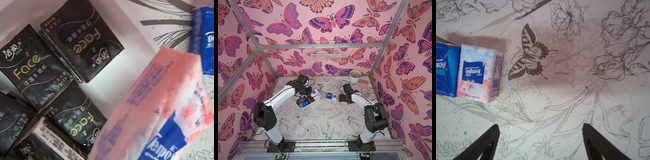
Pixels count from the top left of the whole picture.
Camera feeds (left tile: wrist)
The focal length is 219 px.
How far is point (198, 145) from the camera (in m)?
0.277
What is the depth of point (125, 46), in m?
0.225
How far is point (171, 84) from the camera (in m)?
0.090
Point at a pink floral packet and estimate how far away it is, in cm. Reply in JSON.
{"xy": [156, 115], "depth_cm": 8.3}
